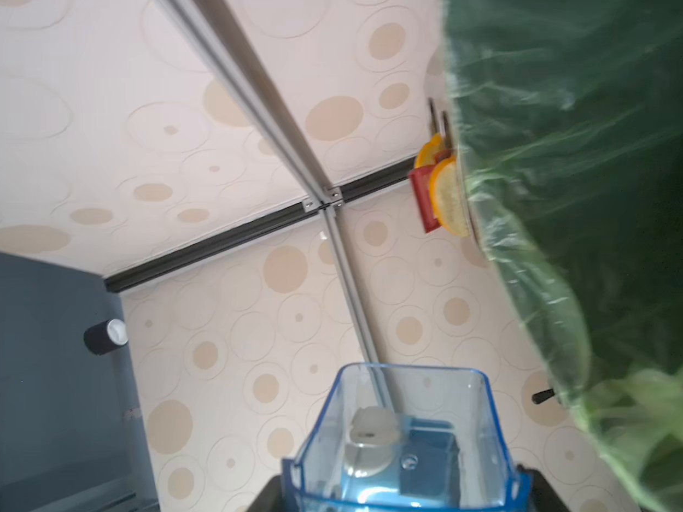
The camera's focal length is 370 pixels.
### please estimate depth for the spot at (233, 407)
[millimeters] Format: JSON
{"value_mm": 839}

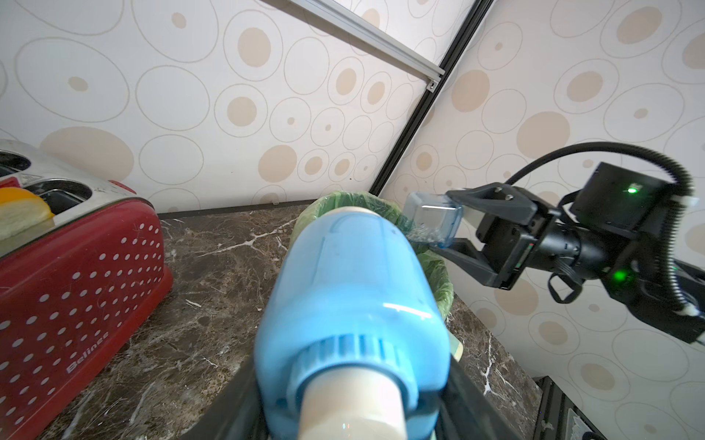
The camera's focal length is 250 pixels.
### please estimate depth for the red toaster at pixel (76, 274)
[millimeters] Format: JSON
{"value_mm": 217}

